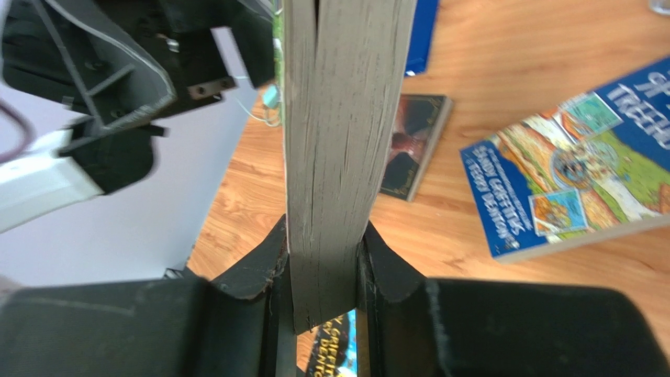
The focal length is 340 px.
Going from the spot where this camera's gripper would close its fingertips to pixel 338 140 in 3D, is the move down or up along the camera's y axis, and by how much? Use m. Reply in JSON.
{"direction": "up", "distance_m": 0.030}

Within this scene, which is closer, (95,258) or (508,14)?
(508,14)

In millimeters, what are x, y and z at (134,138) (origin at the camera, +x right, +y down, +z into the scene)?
(-175, -43, 298)

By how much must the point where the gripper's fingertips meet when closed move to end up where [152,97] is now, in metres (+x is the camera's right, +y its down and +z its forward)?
(-0.096, -0.066, 0.032)

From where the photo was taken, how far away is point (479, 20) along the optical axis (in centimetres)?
46.0

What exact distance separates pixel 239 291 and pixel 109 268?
2.787 ft

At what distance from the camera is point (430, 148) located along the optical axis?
43.2 cm

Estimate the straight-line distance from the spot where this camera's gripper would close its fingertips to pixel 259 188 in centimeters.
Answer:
54.9

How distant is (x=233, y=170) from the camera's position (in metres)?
0.781

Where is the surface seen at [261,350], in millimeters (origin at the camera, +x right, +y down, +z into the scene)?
(-13, 30, 62)

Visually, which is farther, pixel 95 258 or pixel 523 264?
pixel 95 258

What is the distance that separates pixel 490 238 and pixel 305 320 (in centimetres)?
26.3

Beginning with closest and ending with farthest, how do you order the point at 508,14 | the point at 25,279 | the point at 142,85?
the point at 142,85, the point at 508,14, the point at 25,279

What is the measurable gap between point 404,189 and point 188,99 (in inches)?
11.16

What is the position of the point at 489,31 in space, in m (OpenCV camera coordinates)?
(0.210, -0.206, 0.441)

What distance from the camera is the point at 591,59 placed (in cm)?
34.6

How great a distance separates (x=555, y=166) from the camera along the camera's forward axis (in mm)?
311

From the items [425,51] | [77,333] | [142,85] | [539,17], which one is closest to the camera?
[77,333]

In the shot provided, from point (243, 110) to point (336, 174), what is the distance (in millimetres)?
816

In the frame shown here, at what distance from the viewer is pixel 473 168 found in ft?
1.197

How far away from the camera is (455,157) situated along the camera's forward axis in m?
0.411

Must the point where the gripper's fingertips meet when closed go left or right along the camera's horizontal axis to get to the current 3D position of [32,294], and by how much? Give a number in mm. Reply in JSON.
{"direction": "left", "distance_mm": 30}

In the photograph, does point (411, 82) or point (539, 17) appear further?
point (411, 82)

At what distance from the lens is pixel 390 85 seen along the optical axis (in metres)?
0.089

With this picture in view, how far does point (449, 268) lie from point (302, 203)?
31.4cm

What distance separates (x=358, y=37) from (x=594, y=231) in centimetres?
29.2

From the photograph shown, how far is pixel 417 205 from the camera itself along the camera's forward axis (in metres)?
0.424
